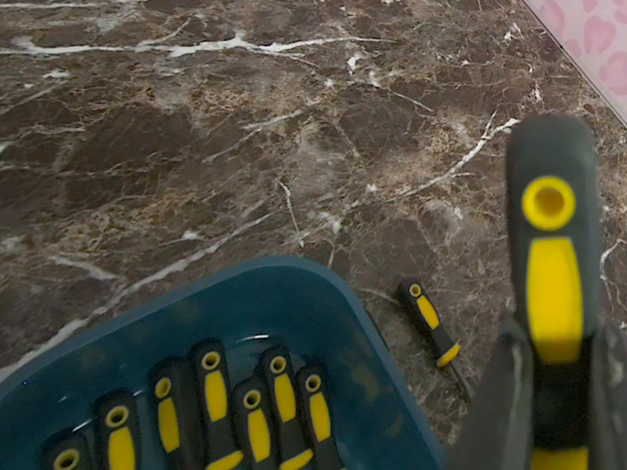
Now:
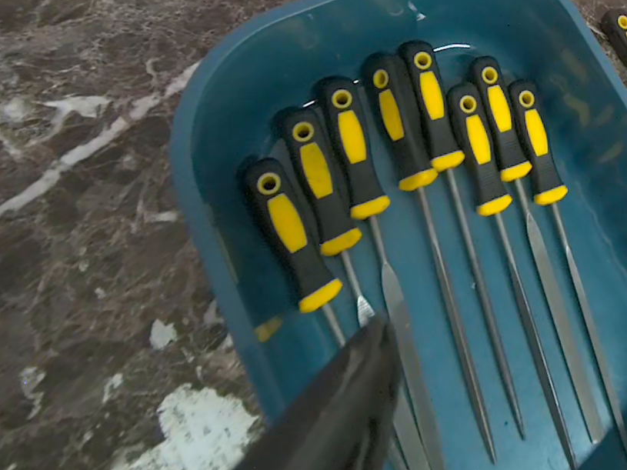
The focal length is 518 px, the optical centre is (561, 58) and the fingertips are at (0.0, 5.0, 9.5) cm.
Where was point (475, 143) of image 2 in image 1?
[255, 439]
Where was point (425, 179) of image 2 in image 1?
out of view
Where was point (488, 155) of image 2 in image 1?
[268, 449]
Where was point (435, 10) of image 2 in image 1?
[229, 308]
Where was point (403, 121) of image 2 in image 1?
[181, 429]
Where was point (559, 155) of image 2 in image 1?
[342, 437]
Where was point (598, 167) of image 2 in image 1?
[380, 443]
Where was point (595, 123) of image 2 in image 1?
[380, 396]
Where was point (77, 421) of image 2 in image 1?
out of view
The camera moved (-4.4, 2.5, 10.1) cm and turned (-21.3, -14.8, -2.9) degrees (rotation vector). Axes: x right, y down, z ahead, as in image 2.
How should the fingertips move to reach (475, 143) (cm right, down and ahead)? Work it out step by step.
In image 1: (255, 439)
Lens distortion: small, but non-square pixels can throw off triangulation
Depth ≈ 25.1 cm
Right of the camera ≈ -4.2 cm
Down from the camera ≈ 3.9 cm
Offset = (right, down, depth) - fingertips = (-4.2, 3.9, 25.1) - (0.0, 5.0, 9.5) = (-4.2, -1.1, 15.6) cm
Between the fingers? no
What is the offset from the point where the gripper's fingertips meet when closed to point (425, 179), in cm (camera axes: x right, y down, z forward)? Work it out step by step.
In image 1: out of view, so can't triangulate
Depth ≈ 23.8 cm
Right of the camera ≈ -6.3 cm
Down from the camera ≈ 5.2 cm
Offset = (right, down, depth) - fingertips = (-6.3, 5.2, 23.8) - (0.0, 5.0, 9.5) = (-6.3, 0.2, 14.3) cm
Between the fingers? no
